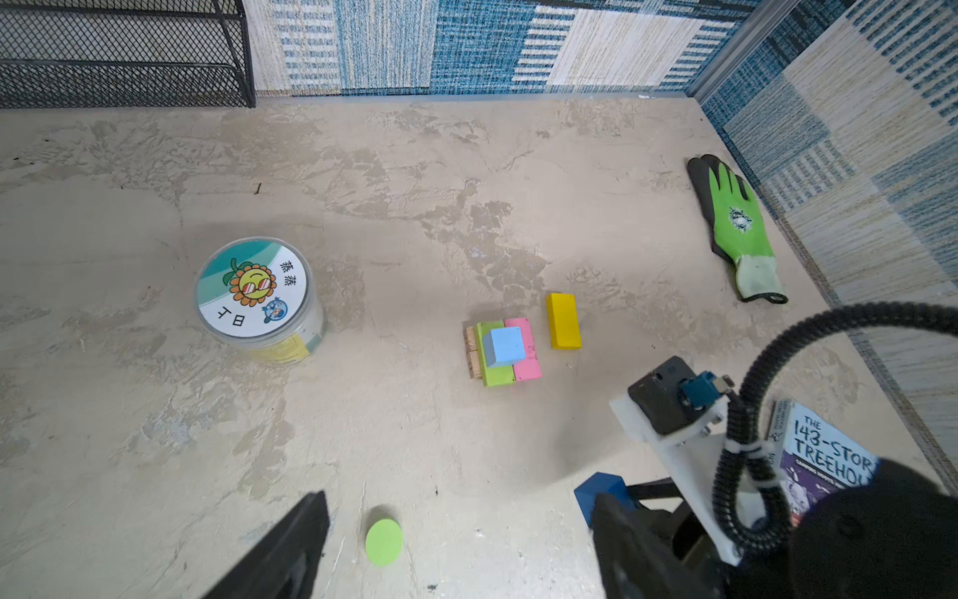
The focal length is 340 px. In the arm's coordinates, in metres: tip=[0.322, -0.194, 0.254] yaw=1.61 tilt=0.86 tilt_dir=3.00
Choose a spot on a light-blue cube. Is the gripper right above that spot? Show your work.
Light-blue cube: at (503, 346)
Spot straight below the gripper: (403, 447)
Error right in the image ≈ 0.084 m
Error up in the image ≈ 0.082 m
Image right, in the arm's axes = (cos(yaw), sin(yaw)) = (cos(1.61), sin(1.61)) = (-0.039, 0.999)
Image up, in the arm's axes = (-sin(yaw), cos(yaw)) = (-0.999, -0.039)
Move = error right * image right + error up * image up = 0.084 * (-0.039, 0.999) + 0.082 * (-0.999, -0.039) = (-0.085, 0.081) m
Goal = tip + move = (0.322, -0.194) + (-0.085, 0.081) = (0.237, -0.113) m
Length of the move = sqrt((-0.085)^2 + 0.081^2) = 0.117 m
Lined up (within 0.02 m)? 0.117 >= 0.02, so no
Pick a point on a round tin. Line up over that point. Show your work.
Round tin: at (260, 290)
Spot straight below the gripper: (403, 447)
Error right in the image ≈ -0.119 m
Error up in the image ≈ 0.108 m
Image right, in the arm's axes = (cos(yaw), sin(yaw)) = (cos(1.61), sin(1.61)) = (-0.039, 0.999)
Image up, in the arm's axes = (-sin(yaw), cos(yaw)) = (-0.999, -0.039)
Move = error right * image right + error up * image up = -0.119 * (-0.039, 0.999) + 0.108 * (-0.999, -0.039) = (-0.103, -0.123) m
Goal = tip + move = (0.322, -0.194) + (-0.103, -0.123) = (0.219, -0.317) m
Length of the move = sqrt((-0.103)^2 + (-0.123)^2) = 0.160 m
Lined up before moving (within 0.02 m)? 0.160 >= 0.02, so no
